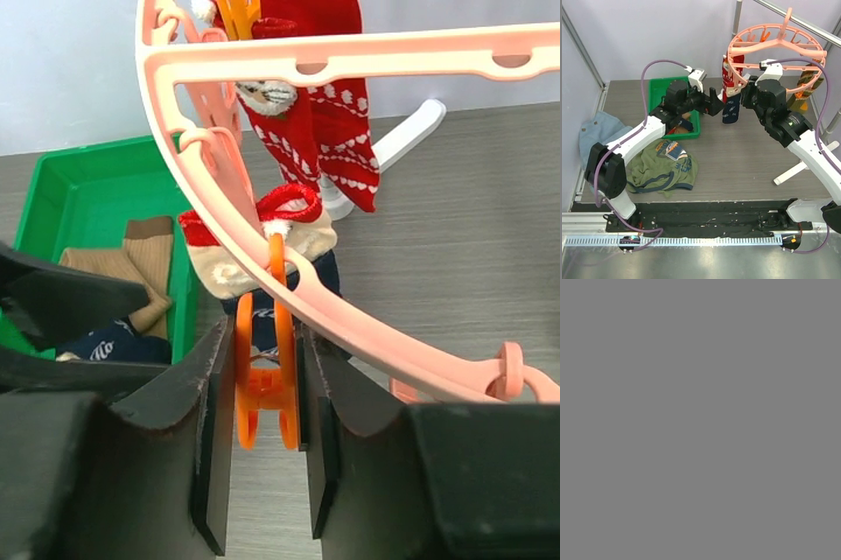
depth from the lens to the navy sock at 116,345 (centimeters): 49.1
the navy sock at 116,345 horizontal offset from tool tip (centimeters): 17.4 to the left
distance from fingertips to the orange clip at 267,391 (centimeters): 2.0
